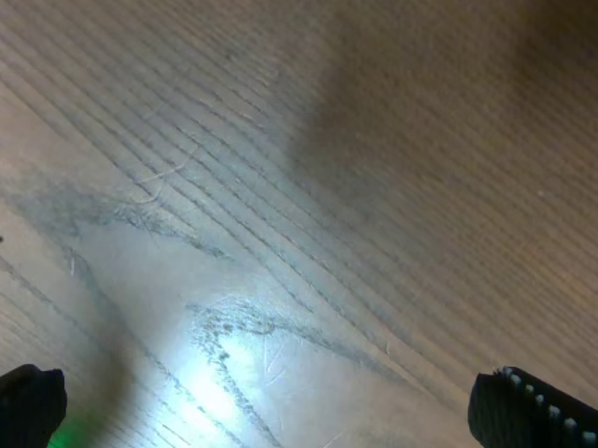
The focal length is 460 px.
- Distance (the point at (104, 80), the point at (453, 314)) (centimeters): 17.9
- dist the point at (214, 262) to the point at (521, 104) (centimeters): 13.9
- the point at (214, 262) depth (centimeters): 20.3
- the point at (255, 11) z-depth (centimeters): 17.5
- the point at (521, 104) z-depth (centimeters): 17.7
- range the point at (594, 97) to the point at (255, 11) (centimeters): 13.0
